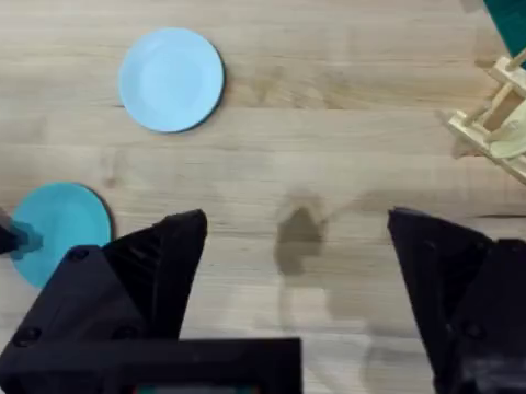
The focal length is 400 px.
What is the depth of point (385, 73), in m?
0.41
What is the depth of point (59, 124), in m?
0.44
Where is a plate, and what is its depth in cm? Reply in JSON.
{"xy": [172, 70], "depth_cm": 43.1}
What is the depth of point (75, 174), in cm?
43.7
